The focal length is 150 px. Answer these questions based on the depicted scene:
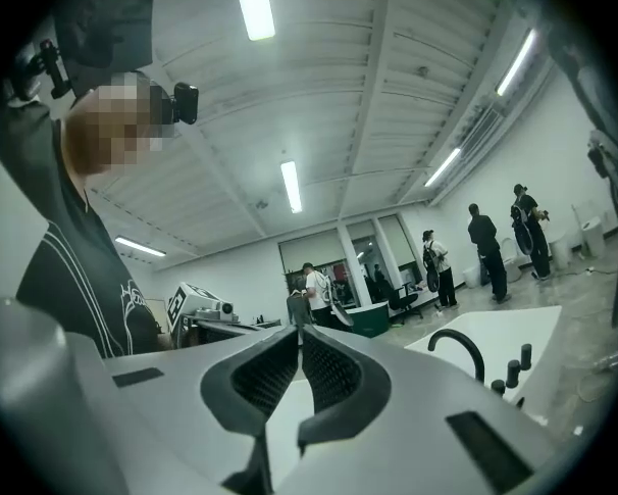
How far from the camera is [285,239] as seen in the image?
12.200 feet

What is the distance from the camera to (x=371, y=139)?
186.2cm

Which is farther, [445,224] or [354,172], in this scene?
[445,224]

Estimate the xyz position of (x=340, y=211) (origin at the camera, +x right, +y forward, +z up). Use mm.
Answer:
(709, 3420, 813)

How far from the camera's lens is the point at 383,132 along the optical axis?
1758mm

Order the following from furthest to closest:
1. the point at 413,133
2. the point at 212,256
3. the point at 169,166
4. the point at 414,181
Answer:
the point at 212,256 → the point at 414,181 → the point at 413,133 → the point at 169,166

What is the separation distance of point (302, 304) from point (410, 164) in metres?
3.51

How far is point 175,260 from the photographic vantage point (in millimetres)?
3283

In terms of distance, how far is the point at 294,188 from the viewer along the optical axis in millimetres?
2034

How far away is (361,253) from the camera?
3742mm

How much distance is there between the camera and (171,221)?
220.0cm

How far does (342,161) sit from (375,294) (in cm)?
295.5

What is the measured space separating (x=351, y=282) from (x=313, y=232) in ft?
4.97

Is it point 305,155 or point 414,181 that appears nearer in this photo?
point 305,155

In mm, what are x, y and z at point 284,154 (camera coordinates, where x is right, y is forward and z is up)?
(-319, 1818, 1216)

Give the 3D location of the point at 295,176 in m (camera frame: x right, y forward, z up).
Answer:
(-0.169, 1.819, 0.896)

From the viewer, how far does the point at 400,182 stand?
2.98 metres

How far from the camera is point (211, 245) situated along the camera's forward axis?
341.5 cm

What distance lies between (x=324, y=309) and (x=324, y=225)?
6.990ft

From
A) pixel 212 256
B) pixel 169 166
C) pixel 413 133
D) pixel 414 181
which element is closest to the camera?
pixel 169 166

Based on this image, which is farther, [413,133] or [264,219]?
[264,219]

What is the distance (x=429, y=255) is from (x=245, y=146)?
11.424 feet

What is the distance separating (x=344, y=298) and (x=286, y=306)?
53.67 inches
